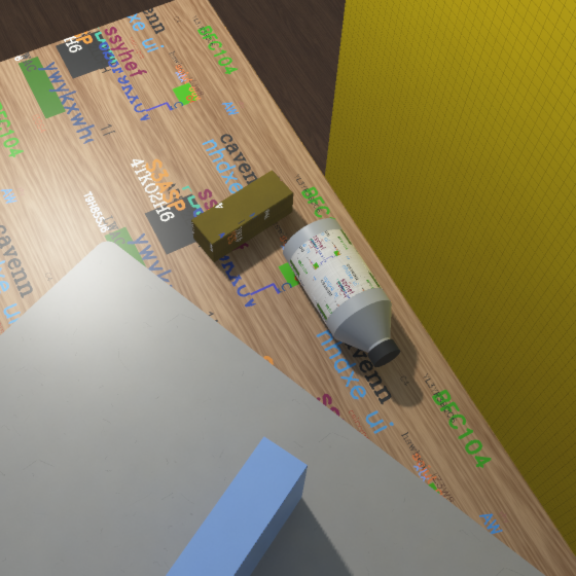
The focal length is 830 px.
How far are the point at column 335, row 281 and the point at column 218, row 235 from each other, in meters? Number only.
0.139

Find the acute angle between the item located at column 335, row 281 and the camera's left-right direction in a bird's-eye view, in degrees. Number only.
61

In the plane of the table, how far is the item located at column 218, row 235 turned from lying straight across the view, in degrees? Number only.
38

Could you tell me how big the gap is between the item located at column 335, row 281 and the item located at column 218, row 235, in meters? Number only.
0.049

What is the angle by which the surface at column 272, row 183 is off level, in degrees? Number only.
0

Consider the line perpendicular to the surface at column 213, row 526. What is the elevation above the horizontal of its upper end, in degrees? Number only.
90

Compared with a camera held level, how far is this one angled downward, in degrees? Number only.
63

